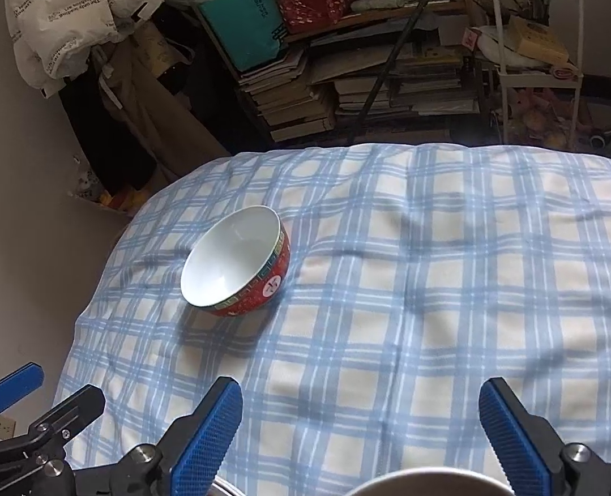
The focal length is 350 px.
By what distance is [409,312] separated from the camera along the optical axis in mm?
257

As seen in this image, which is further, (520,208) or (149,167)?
(149,167)

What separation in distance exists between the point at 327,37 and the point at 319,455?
37.34 inches

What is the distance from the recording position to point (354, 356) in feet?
0.813

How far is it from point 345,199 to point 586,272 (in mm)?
234

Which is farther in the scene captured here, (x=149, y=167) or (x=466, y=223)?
(x=149, y=167)

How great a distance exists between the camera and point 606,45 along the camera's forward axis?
0.666m

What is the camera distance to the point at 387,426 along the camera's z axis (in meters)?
0.209

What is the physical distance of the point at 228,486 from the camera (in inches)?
8.06

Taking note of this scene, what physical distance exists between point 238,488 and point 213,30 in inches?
38.52

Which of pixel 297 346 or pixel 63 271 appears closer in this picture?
pixel 297 346

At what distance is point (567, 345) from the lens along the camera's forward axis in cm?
18.5

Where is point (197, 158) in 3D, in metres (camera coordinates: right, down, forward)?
(-0.359, -0.295, 1.086)

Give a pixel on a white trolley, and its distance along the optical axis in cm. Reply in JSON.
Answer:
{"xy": [538, 37], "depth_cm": 51.3}

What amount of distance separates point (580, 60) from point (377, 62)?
1.691 feet

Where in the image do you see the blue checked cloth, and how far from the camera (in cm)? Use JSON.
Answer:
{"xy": [447, 281], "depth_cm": 25.6}

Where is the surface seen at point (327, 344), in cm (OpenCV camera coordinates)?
(1.6, 7.4, 26.2)

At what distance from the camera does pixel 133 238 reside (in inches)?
21.19

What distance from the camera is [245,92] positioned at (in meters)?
0.969
